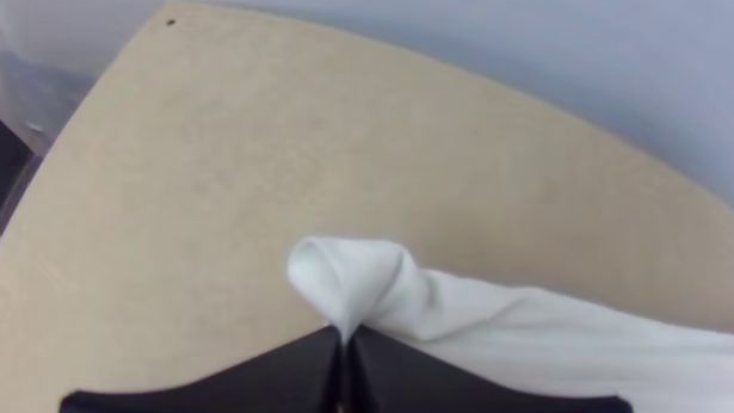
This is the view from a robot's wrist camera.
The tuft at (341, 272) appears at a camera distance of 13cm.
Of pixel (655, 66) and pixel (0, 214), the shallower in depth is pixel (655, 66).
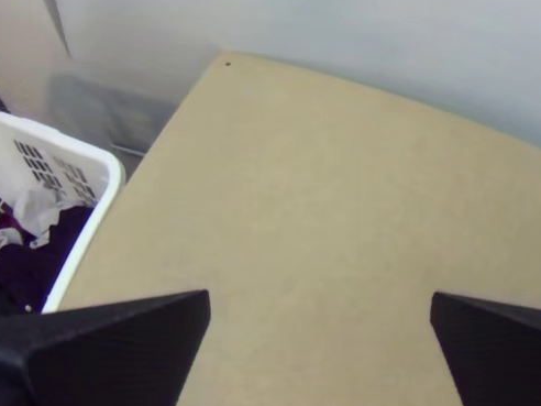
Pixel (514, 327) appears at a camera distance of 6cm.
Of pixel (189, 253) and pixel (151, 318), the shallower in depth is pixel (151, 318).
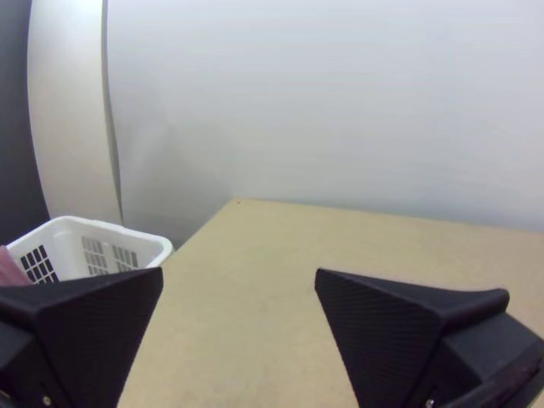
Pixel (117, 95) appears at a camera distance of 61cm.
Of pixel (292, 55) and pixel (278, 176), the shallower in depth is pixel (292, 55).
